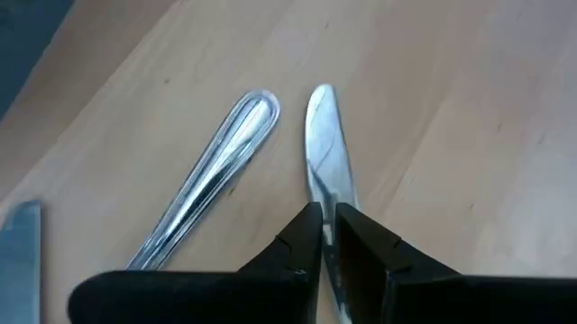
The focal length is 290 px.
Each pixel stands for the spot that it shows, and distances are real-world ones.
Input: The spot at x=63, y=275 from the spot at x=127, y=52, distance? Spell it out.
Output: Ten centimetres.
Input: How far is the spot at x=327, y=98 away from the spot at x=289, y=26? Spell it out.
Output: Four centimetres.
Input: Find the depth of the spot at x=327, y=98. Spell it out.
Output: Fourteen centimetres.
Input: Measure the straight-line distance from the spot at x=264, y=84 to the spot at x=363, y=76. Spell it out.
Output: Five centimetres.
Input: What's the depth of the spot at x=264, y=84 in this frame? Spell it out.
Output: Fourteen centimetres.
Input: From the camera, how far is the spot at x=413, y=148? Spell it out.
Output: Fifteen centimetres.
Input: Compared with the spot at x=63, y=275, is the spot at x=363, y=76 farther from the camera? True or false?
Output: True.
